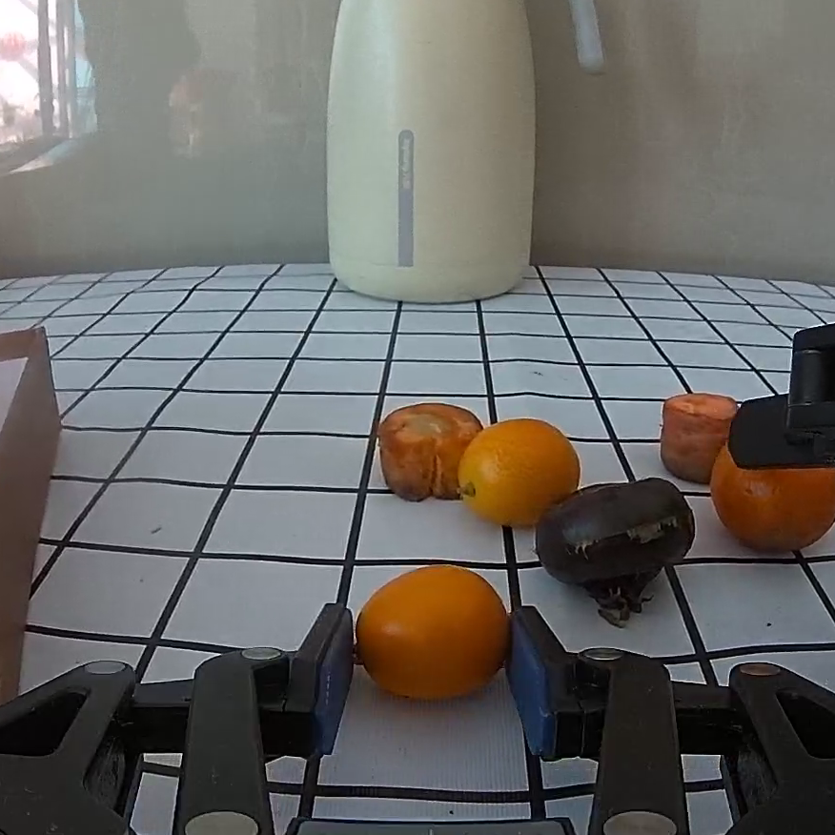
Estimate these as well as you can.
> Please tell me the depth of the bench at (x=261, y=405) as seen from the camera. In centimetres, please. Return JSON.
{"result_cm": 29.7}
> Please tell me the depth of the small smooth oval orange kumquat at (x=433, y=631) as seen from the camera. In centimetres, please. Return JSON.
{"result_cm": 13.6}
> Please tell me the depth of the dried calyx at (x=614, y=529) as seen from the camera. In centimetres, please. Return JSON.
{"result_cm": 17.3}
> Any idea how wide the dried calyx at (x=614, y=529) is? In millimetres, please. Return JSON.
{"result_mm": 38}
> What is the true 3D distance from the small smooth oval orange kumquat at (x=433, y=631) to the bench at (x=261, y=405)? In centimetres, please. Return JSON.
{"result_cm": 18.4}
